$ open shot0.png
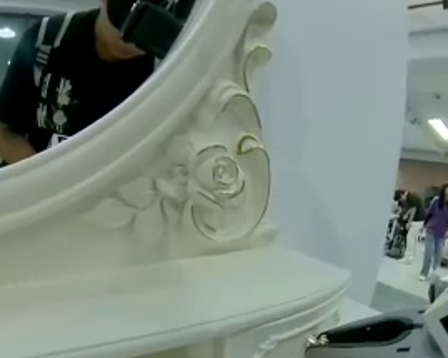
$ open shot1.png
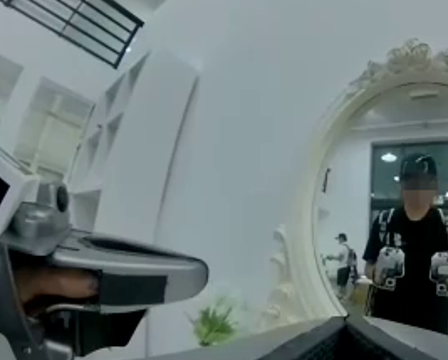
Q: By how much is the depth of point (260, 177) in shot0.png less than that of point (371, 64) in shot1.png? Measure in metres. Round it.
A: 0.15 m.
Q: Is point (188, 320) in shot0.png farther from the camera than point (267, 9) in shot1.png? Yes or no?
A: No.
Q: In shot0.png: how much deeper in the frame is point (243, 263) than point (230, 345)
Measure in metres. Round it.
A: About 0.10 m.
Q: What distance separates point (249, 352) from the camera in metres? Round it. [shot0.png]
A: About 0.18 m.
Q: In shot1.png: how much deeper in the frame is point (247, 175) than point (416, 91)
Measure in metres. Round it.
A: About 0.29 m.
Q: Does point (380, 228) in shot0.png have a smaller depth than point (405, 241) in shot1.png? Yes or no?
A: No.
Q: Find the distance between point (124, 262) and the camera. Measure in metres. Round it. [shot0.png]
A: About 0.24 m.
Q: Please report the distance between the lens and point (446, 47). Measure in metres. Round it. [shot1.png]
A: About 0.37 m.
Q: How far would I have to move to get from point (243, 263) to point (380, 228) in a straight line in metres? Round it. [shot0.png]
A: About 0.53 m.
